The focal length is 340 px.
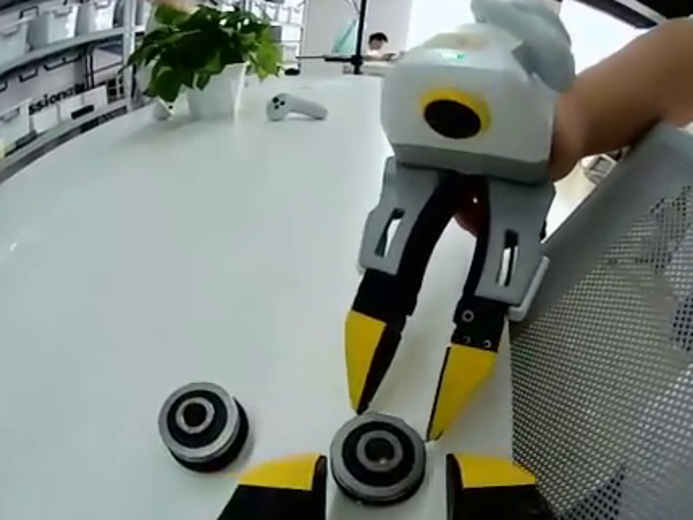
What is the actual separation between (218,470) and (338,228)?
0.22 metres

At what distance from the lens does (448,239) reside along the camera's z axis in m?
0.30

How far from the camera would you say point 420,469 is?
0.395 feet

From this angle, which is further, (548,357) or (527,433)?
(548,357)

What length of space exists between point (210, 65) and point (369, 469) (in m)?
0.75

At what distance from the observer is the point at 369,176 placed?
0.41 metres

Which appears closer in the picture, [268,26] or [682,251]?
[682,251]

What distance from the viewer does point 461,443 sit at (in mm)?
147

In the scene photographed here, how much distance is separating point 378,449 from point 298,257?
17.2 cm

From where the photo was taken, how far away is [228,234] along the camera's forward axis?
29.5cm

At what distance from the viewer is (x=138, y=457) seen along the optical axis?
0.13 meters

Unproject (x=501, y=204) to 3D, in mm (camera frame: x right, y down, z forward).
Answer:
(69, -27, 143)

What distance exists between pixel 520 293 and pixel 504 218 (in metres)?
0.03

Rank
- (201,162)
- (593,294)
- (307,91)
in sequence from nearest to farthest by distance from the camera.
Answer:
(593,294)
(201,162)
(307,91)

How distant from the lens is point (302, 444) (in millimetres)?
146

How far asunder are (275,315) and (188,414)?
3.66 inches

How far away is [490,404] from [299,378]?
4.22 inches

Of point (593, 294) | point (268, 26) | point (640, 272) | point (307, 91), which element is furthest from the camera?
point (307, 91)

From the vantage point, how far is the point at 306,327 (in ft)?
0.69

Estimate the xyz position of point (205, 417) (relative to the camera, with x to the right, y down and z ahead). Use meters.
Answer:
(-0.067, 0.068, 0.135)

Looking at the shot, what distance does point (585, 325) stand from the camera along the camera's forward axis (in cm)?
17.8

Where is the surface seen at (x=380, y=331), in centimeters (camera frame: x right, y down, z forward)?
(1.5, 3.3, 15.3)

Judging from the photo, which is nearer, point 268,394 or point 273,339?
point 268,394
